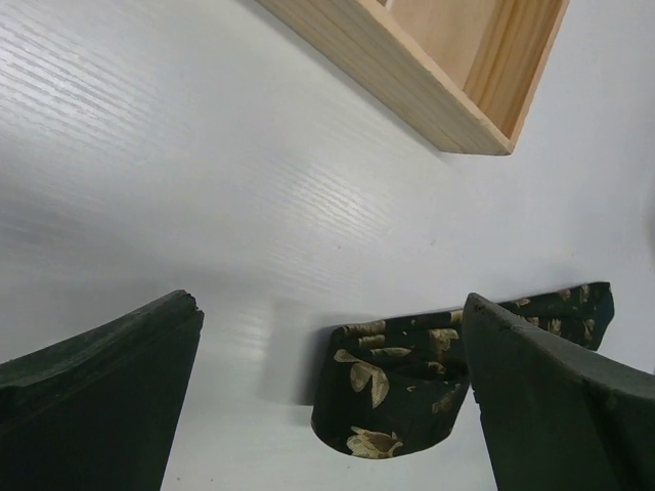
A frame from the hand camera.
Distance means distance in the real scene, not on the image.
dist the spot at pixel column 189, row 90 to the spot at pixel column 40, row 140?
approx 56 mm
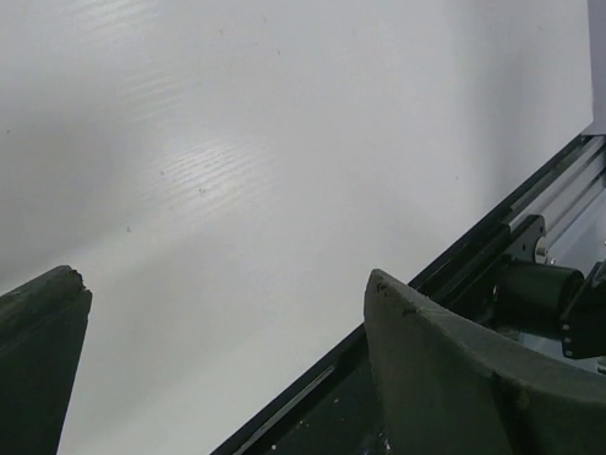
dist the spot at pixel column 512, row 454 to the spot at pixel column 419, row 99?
approx 350 mm
